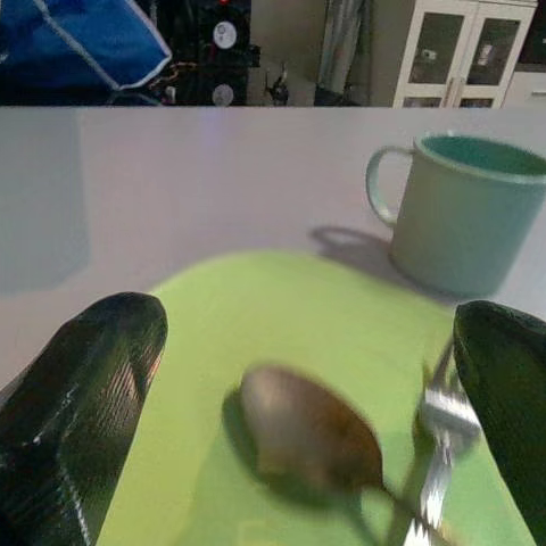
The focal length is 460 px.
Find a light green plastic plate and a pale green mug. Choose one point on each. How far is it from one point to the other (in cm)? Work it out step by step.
Light green plastic plate: pixel (308, 313), depth: about 24.5 cm
Pale green mug: pixel (476, 192), depth: about 25.5 cm
Difference across the image: about 11.4 cm
Depth difference = 25.5 - 24.5 = 1.0 cm
Distance = sqrt(difference across the image^2 + depth difference^2) = sqrt(11.4^2 + 1.0^2) = 11.4 cm
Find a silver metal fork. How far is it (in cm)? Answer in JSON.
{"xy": [447, 418], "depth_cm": 19.1}
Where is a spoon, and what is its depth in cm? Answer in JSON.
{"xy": [311, 438], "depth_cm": 17.2}
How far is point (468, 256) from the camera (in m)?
0.28
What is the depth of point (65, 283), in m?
0.26
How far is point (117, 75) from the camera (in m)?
0.71
